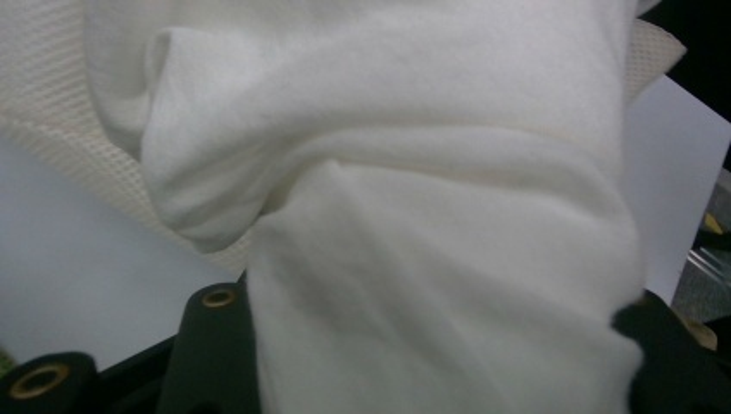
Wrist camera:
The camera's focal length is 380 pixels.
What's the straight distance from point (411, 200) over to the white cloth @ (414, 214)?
0.1 inches
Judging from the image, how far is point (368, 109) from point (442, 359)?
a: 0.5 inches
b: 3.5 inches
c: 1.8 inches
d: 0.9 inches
c
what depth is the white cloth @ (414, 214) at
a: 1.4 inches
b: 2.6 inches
b
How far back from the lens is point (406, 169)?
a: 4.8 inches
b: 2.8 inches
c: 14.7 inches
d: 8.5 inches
b
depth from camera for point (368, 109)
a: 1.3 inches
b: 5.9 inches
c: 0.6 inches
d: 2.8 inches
d
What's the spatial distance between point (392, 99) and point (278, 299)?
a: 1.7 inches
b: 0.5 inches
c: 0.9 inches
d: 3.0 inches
a
